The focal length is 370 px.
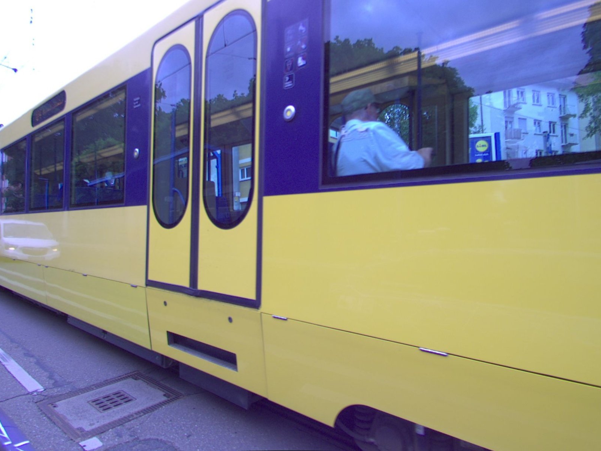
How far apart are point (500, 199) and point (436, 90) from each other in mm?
516

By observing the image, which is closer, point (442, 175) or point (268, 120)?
point (442, 175)

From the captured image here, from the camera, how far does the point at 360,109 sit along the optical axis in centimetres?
202

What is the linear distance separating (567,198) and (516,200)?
0.15 meters

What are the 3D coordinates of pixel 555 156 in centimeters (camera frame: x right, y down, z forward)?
(100, -26, 150)

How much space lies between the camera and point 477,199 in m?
1.54

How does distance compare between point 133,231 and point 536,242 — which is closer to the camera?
point 536,242

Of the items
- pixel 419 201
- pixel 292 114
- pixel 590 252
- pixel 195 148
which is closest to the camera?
pixel 590 252

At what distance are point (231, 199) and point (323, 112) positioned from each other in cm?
70

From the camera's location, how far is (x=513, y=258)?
147 cm

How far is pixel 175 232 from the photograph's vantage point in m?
2.97

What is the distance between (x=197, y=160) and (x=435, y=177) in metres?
1.78

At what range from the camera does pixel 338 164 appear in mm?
1975

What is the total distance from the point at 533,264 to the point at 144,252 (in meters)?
2.91

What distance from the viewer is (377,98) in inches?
70.1

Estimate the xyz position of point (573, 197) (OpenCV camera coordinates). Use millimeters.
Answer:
(973, -96, 1370)

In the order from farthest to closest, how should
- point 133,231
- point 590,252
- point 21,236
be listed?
1. point 21,236
2. point 133,231
3. point 590,252

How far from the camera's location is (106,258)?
12.1 ft

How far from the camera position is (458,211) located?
5.32 feet

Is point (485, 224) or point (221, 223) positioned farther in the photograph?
point (221, 223)

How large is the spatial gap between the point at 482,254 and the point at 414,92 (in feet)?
2.61

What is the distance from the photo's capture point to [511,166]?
4.87 feet

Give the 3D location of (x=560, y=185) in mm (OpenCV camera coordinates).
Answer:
(926, -138, 1365)
